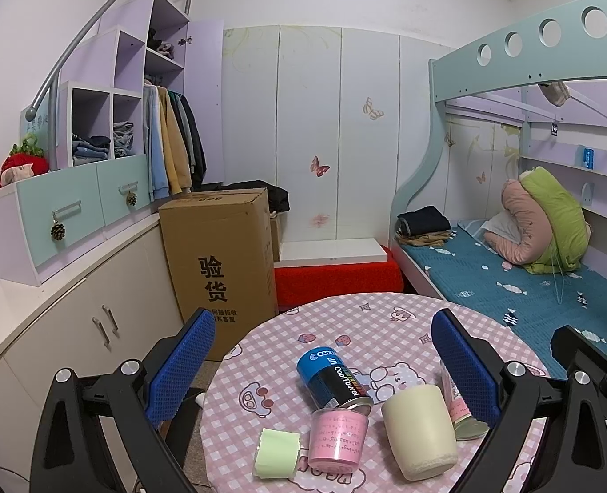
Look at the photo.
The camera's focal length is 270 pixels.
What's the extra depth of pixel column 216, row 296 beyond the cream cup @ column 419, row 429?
94.8 cm
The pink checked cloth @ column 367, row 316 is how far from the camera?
53.5 cm
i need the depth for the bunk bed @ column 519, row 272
113.3 cm
